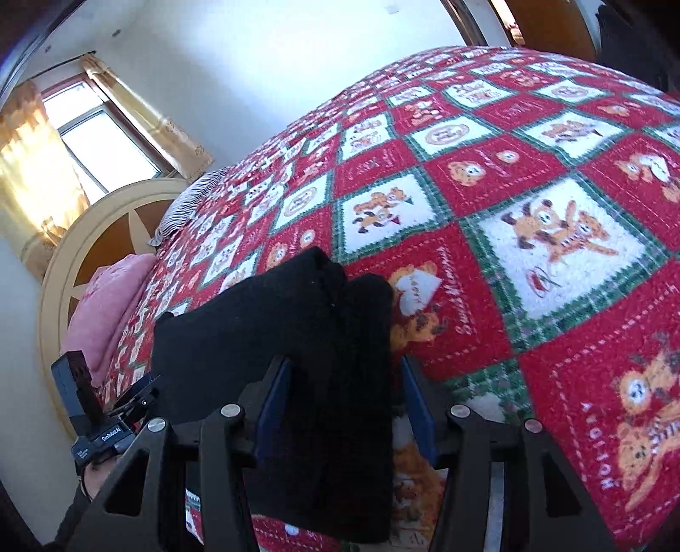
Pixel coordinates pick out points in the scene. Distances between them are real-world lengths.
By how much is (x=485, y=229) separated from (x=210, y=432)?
0.156 metres

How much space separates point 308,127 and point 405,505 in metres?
0.809

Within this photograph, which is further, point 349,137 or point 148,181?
point 148,181

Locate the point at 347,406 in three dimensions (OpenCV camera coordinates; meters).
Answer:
(0.002, 0.049, 0.105)

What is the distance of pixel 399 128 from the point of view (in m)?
0.298

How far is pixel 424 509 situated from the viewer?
0.228 ft

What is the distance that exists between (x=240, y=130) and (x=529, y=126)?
248.6 centimetres

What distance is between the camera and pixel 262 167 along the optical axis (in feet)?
2.128

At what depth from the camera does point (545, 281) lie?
8.9 cm

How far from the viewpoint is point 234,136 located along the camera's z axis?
77.53 inches

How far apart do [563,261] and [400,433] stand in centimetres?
10.6

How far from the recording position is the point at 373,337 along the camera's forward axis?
4.80 inches

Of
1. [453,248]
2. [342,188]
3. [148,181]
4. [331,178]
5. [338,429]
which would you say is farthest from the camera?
[148,181]

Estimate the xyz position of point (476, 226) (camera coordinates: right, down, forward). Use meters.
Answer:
(0.077, -0.038, 0.133)

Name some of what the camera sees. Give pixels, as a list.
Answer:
- rounded headboard (98, 237)
- curtained window (98, 140)

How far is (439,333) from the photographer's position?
11.3cm

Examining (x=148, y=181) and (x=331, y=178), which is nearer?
(x=331, y=178)

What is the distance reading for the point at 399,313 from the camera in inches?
5.22
